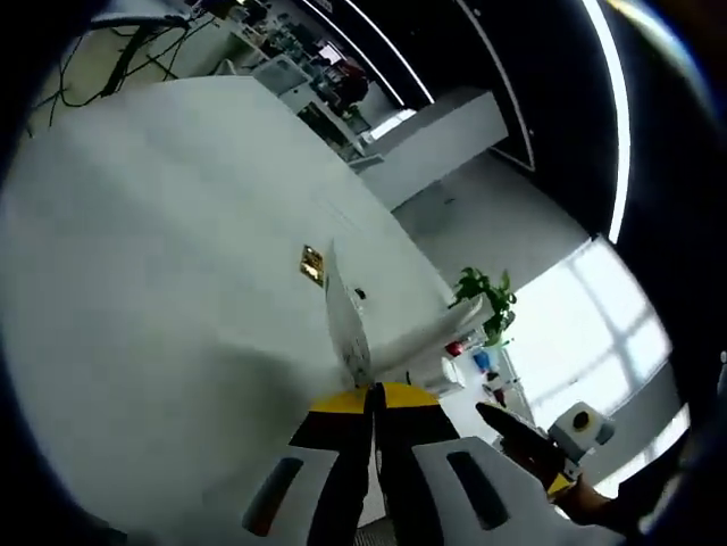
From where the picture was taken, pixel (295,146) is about 596 millimetres away.
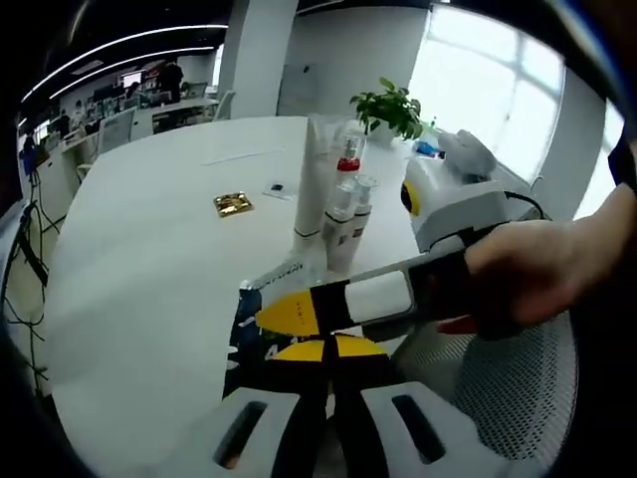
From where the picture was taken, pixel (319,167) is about 219 millimetres away.
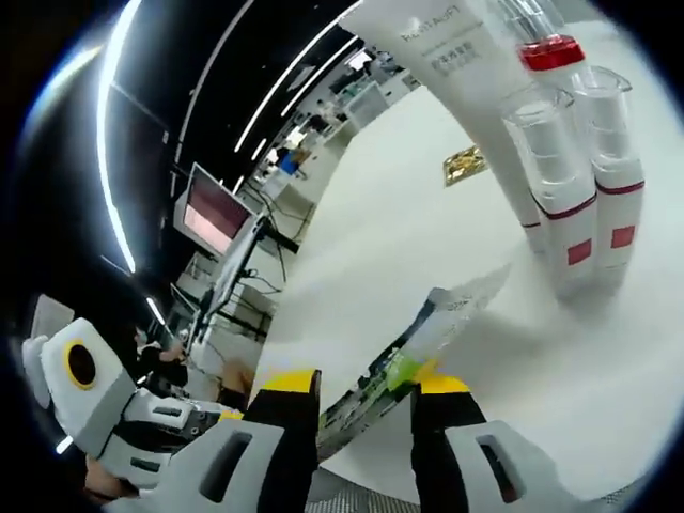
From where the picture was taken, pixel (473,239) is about 182 millimetres away.
